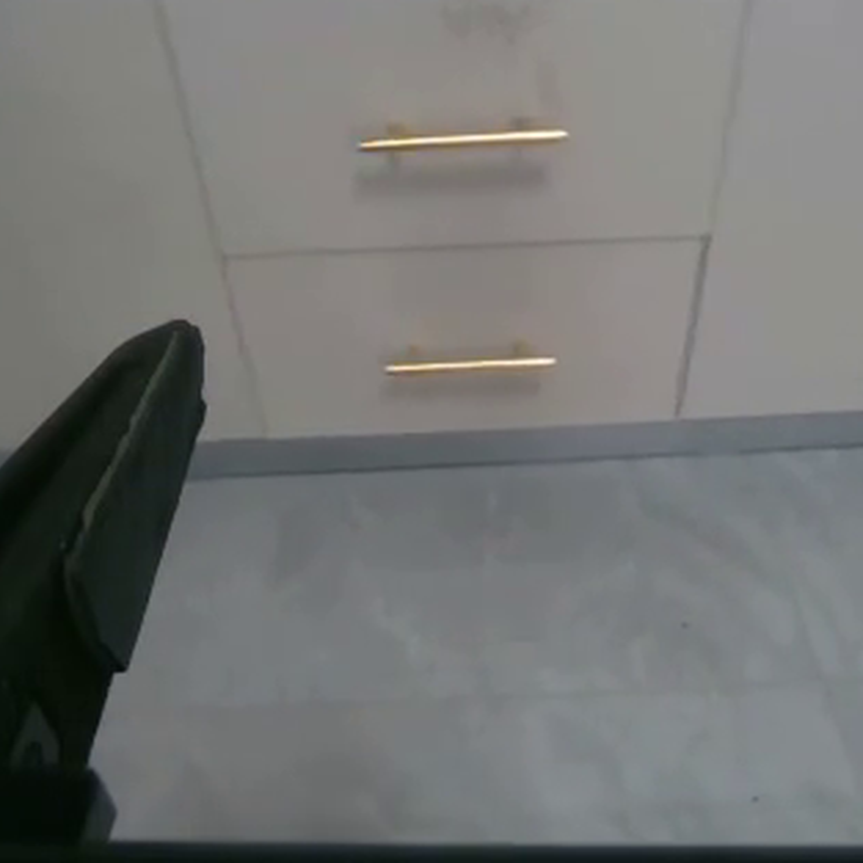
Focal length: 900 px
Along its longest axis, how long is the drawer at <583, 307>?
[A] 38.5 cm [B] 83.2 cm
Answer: A
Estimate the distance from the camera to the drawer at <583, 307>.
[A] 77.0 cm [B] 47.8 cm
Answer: A
